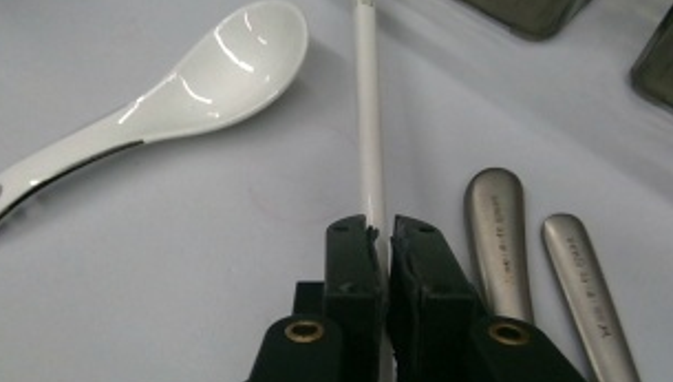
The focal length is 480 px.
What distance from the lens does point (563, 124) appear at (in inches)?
6.39

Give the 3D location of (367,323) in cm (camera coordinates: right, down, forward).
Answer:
(0.5, 2.1, 7.5)

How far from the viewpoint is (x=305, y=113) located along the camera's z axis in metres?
0.172

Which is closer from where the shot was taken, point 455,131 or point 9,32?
point 455,131

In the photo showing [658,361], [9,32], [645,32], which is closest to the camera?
[658,361]

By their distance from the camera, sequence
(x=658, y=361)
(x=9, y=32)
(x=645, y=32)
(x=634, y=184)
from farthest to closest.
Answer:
(x=9, y=32) → (x=645, y=32) → (x=634, y=184) → (x=658, y=361)

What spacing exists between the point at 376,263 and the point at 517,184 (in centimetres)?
7.8

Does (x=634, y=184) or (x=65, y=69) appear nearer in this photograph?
(x=634, y=184)

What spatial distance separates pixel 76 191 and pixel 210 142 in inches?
1.92

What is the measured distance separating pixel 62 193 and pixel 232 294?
7.4 cm

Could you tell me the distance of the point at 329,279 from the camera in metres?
0.080

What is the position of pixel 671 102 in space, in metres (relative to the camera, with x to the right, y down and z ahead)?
(0.110, -0.029, 0.160)

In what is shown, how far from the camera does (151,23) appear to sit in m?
0.202

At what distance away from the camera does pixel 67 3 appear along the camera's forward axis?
21.2 centimetres

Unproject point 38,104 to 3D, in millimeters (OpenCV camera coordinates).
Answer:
(-115, -33, 184)

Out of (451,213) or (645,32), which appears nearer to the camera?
(451,213)

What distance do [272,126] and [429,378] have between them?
11.5 centimetres

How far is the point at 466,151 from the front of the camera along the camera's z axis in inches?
6.29

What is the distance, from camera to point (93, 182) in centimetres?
16.5

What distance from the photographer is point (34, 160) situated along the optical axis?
156 millimetres

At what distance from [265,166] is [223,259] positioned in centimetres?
3.5

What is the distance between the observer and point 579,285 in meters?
0.134

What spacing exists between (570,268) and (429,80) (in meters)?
0.080
